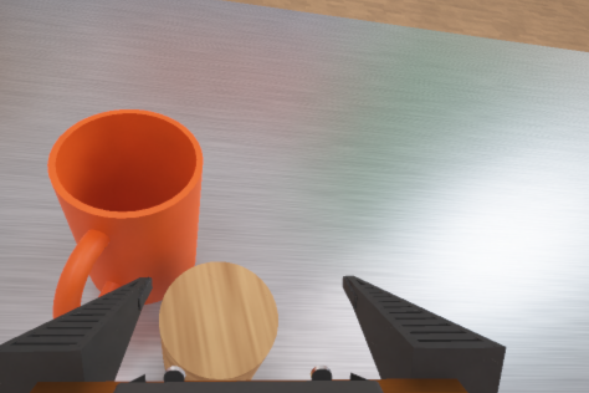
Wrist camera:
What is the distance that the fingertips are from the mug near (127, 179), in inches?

4.2 in

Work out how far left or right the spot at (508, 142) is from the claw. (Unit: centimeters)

right 25.9 cm

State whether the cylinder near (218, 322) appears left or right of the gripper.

left

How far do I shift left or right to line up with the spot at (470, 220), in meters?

right 0.177 m

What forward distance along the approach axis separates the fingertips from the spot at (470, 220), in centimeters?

14.0 cm

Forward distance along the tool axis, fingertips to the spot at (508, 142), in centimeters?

22.8 cm

